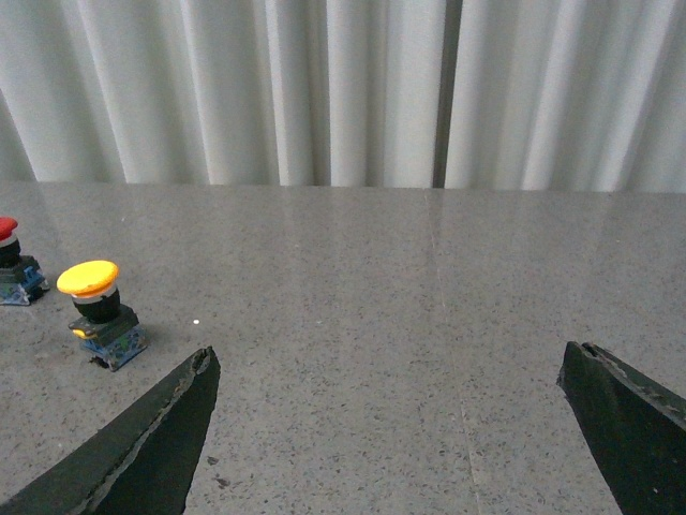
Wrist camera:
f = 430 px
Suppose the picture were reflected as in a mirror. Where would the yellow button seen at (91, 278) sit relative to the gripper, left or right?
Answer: right
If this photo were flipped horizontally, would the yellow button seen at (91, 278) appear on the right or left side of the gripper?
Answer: right
